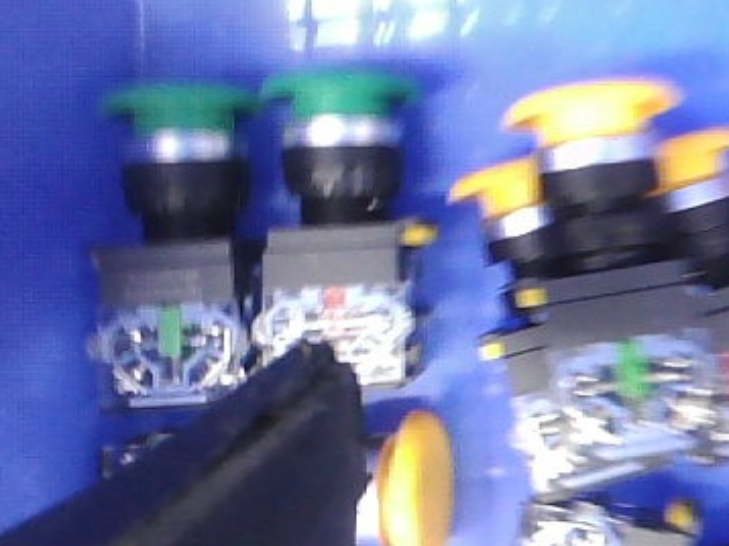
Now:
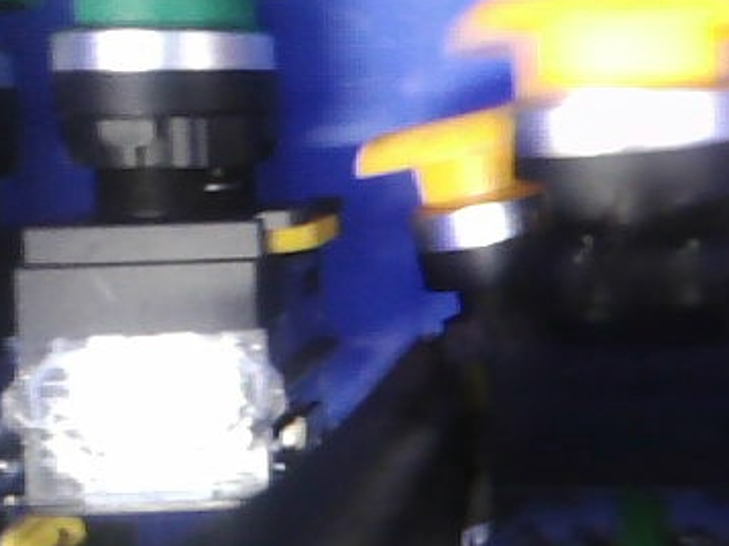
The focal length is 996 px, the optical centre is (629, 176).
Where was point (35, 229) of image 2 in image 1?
[273, 231]
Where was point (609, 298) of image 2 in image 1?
[587, 234]
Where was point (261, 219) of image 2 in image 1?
[397, 222]
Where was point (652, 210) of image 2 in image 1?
[607, 188]
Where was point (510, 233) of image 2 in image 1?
[539, 225]
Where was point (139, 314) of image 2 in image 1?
[330, 277]
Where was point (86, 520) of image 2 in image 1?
hidden
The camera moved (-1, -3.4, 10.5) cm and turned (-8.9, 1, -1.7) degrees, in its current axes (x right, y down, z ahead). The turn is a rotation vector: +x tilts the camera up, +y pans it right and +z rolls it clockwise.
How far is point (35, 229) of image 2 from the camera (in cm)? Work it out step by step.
Same point in image 1: (273, 231)
Lens distortion: small
Corrected for the turn = (273, 231) rotated by (8.9, -1, 1.7) degrees = (252, 65)
Parallax in x = 252 - 35 = 217 px
Pixels from centre = 252 - 629 = -377 px
Depth = (focal length * move right - pixels from centre * move ahead) / parallax = (996 * (-1) - (-377) * 10.5) / 217 = (-996 - (-3958.5)) / 217 = 2962.5 / 217 = 13.7 cm
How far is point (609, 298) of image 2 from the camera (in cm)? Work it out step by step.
Same point in image 1: (587, 234)
Lens distortion: small
Corrected for the turn = (587, 234) rotated by (8.9, -1, 1.7) degrees = (570, 77)
Parallax in y = 77 - 298 = -221 px
Pixels from centre = 77 - 176 = -99 px
Depth = (focal length * move down - pixels from centre * move ahead) / parallax = (996 * (-3.4) - (-99) * 10.5) / (-221) = (-3386.4 - (-1039.5)) / (-221) = -2346.9 / (-221) = 10.6 cm
